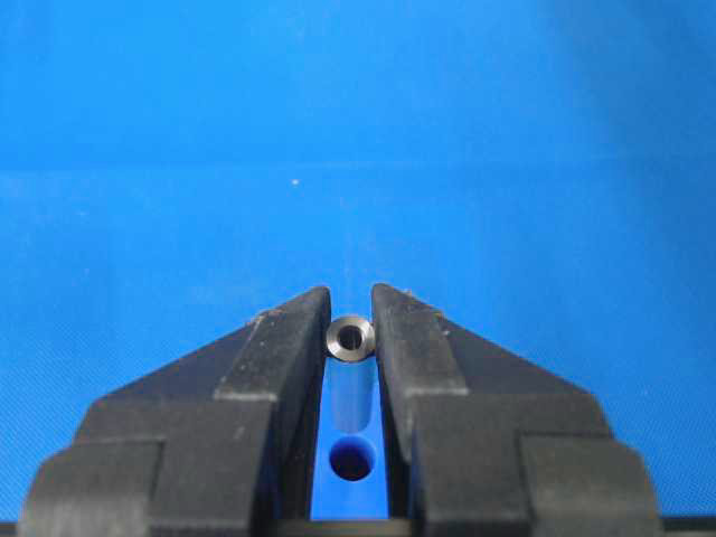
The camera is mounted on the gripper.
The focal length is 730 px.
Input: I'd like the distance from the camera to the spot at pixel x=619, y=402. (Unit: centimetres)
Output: 27.7 cm
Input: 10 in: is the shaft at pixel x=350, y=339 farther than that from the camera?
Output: no
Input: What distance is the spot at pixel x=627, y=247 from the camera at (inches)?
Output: 12.4 in
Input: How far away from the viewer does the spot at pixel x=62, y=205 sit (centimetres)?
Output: 30.5 cm
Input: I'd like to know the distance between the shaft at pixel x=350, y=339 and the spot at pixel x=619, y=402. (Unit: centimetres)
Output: 16.0 cm
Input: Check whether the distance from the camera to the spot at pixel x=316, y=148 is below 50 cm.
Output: yes
